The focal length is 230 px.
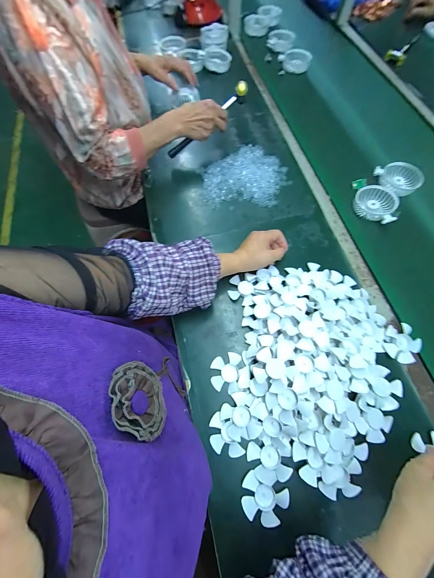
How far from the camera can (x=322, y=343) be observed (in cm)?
40.6

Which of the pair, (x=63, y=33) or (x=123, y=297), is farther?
(x=63, y=33)

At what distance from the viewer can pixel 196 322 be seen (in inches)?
18.50

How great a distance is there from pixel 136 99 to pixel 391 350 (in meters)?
0.819

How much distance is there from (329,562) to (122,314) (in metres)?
0.367

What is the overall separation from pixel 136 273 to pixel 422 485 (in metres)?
0.423

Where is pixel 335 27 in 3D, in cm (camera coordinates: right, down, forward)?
(49.7, -109.5, 97.3)

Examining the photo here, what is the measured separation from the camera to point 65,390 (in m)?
0.182

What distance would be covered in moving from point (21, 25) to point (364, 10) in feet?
4.607

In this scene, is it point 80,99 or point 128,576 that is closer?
point 128,576

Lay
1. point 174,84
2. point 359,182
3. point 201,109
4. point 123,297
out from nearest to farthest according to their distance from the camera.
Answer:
point 123,297, point 201,109, point 359,182, point 174,84

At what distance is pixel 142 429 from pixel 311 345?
0.979 ft

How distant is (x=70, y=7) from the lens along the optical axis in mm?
425

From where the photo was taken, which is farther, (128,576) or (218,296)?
(218,296)

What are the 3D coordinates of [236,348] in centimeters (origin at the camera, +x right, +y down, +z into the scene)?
(3.7, 11.4, 44.7)

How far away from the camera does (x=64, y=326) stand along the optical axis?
7.93 inches

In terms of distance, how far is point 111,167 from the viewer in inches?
21.35

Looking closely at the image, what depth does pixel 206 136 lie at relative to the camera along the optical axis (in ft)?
1.920

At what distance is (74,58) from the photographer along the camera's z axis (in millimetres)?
432

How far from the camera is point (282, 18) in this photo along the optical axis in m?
0.964

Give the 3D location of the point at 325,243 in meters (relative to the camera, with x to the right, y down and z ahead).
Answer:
(0.251, -0.105, 0.536)

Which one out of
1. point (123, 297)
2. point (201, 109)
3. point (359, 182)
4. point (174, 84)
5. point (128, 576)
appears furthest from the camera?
point (174, 84)

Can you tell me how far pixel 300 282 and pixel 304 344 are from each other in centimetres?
13.7
